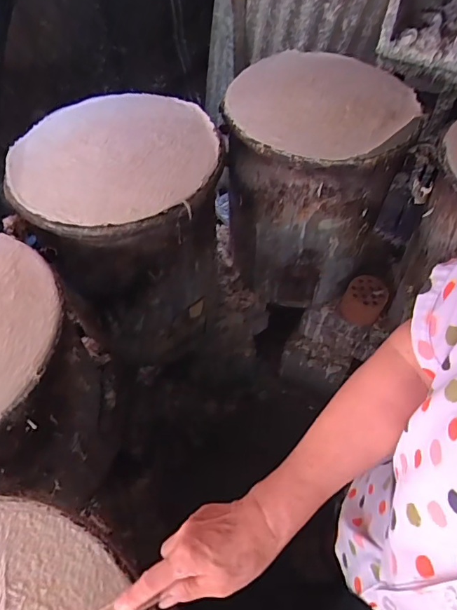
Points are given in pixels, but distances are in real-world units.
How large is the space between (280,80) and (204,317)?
0.538 metres

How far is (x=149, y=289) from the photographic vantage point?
87.6 cm

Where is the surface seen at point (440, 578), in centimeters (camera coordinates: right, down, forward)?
(14.9, 19.3, 33.3)

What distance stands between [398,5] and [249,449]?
1.208 meters

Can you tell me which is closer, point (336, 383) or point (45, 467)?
point (45, 467)

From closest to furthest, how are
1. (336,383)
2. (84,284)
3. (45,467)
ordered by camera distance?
(45,467)
(84,284)
(336,383)

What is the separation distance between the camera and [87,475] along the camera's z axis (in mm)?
958

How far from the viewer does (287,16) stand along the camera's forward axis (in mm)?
1335

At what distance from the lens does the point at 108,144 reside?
80.3 centimetres

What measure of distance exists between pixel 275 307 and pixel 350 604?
875mm

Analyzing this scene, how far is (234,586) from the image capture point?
1.327 feet

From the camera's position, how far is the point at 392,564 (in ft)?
1.230

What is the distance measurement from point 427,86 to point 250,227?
2.125ft

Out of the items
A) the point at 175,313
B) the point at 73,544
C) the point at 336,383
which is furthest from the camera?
the point at 336,383

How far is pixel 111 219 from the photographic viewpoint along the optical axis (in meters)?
0.728

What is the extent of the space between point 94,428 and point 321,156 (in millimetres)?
648

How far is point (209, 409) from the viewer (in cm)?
131.7

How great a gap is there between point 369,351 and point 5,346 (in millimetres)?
926

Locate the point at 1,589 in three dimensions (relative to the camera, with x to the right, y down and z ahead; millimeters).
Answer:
(-215, 269, 440)

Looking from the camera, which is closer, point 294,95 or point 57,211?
point 57,211

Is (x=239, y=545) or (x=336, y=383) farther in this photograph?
(x=336, y=383)

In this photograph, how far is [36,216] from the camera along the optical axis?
745mm

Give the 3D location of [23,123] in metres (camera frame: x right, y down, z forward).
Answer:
(-0.667, -0.589, 1.480)
